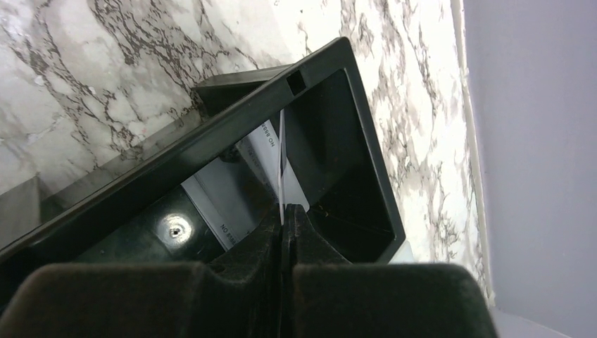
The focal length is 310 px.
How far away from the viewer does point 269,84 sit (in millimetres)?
101

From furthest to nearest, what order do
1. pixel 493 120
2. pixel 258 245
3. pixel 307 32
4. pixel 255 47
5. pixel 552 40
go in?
1. pixel 493 120
2. pixel 552 40
3. pixel 307 32
4. pixel 255 47
5. pixel 258 245

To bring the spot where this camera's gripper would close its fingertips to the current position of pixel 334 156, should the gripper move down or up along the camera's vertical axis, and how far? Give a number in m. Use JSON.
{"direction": "up", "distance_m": 0.026}

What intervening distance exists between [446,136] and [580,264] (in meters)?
0.328

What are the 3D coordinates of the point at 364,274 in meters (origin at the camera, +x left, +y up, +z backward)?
(-0.007, -0.011, -0.033)

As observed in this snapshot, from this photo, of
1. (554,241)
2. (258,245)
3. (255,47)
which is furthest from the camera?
(554,241)

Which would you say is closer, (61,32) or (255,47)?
(61,32)

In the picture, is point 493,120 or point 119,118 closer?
point 119,118

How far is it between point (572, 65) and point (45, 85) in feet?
1.472

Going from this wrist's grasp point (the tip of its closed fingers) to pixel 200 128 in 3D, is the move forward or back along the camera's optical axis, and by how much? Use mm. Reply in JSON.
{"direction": "back", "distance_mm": 59}

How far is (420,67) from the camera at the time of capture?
1.011 feet

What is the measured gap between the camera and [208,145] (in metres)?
0.089

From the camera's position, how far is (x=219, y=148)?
9.2cm

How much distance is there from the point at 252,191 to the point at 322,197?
4.7cm

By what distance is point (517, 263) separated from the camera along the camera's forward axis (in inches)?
21.71

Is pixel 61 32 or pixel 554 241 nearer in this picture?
pixel 61 32

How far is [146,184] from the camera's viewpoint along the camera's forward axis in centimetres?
8.0

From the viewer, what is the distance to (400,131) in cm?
30.2

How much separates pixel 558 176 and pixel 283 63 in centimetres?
42.2

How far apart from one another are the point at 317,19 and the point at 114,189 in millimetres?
183

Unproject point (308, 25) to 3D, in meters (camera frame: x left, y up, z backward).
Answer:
(-0.005, 0.098, -0.206)

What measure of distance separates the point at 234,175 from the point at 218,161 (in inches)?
0.54

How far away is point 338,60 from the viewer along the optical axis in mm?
119

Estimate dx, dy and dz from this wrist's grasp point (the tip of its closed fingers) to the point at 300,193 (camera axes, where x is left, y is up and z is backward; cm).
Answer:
(-0.7, 0.3, -6.3)

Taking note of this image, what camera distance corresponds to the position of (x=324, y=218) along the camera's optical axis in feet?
0.683

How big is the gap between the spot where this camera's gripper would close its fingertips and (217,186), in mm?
46

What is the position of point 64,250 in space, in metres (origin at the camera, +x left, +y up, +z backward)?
(0.055, -0.018, -0.070)
